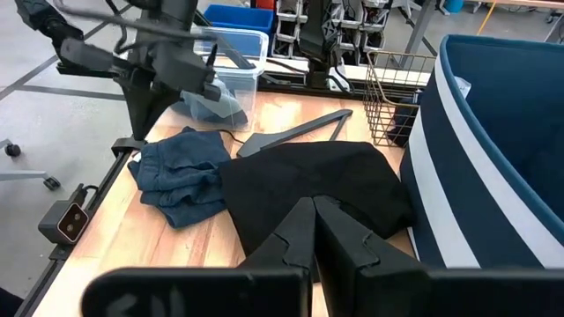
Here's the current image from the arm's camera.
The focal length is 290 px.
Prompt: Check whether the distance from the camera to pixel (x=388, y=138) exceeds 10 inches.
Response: Yes

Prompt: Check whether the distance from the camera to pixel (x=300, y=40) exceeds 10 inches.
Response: Yes

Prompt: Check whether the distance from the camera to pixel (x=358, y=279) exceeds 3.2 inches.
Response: No

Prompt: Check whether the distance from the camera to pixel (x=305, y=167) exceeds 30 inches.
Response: No

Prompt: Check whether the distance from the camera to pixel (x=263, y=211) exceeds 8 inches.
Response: Yes

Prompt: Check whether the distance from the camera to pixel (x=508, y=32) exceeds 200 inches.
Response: No

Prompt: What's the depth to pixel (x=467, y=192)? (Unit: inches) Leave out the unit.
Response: 10.6

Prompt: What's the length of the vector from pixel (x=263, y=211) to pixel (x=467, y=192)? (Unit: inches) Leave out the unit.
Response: 9.6

